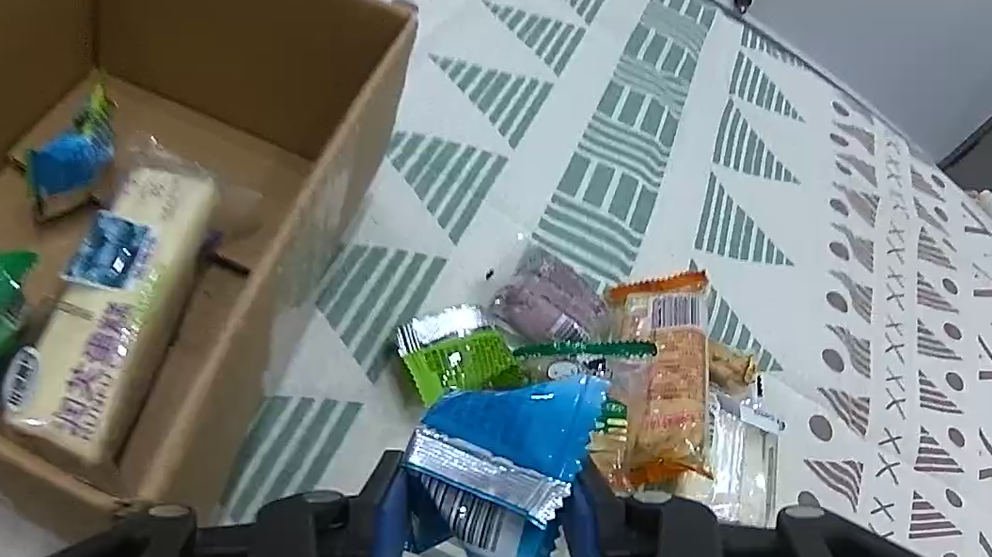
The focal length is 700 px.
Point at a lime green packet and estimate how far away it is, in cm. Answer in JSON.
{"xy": [456, 360], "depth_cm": 25.0}
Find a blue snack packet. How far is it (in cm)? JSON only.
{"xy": [495, 452], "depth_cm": 12.8}
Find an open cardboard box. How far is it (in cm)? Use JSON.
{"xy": [307, 116], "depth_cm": 27.6}
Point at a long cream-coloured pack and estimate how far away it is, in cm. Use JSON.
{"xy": [118, 311], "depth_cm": 20.0}
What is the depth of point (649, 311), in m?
0.300
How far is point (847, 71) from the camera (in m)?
1.374
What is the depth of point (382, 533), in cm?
10.1
